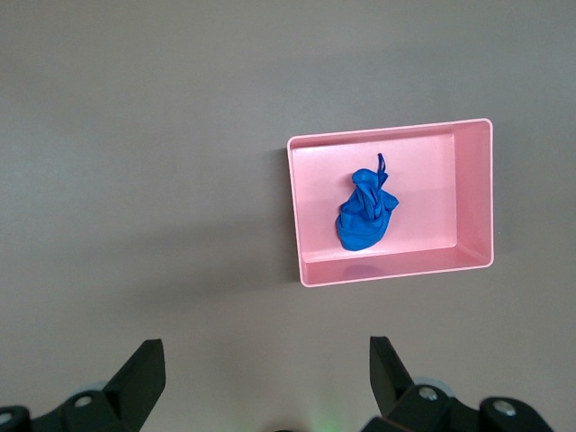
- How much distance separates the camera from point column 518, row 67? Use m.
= 0.611
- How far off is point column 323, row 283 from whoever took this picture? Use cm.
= 57.1
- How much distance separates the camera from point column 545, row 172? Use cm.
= 64.4
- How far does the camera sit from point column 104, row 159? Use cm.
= 61.4
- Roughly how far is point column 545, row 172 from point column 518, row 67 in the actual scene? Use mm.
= 199
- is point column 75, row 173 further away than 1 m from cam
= No.
